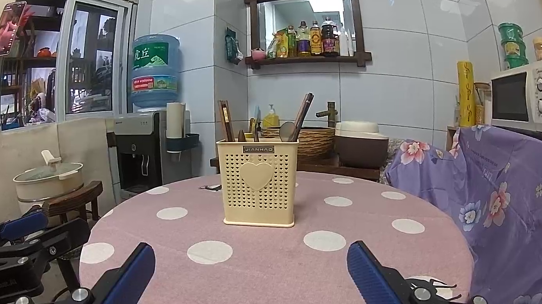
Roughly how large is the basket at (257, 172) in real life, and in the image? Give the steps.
True size ≈ 13.0 cm
Edge pixels: (221, 180), (295, 184)
Apparent size = sqrt((295 - 221)^2 + (184 - 180)^2) = 74 px
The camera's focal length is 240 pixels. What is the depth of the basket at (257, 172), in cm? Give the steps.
Depth = focal length * true size / apparent size = 240 * 13.0 / 74 = 42.2 cm
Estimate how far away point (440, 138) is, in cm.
108.0
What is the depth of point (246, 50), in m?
1.418
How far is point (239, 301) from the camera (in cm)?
24.3
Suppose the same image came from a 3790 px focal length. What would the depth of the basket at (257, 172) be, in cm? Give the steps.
Depth = focal length * true size / apparent size = 3790 * 13.0 / 74 = 665.8 cm
